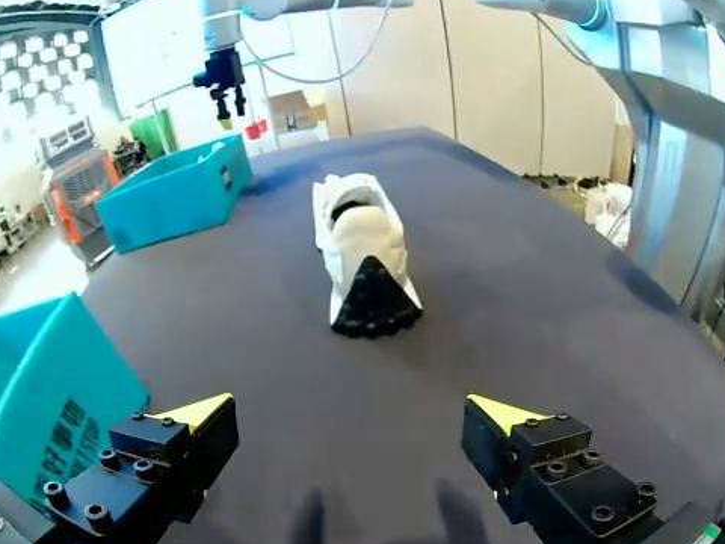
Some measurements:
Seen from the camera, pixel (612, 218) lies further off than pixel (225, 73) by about 45 in.
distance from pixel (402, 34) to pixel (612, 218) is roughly 77 in
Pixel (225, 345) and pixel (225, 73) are 23 in apart.
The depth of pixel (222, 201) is 24 in.
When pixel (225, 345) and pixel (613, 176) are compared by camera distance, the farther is pixel (613, 176).
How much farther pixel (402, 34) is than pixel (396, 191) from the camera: 47 in.
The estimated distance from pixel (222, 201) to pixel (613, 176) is 130 in.
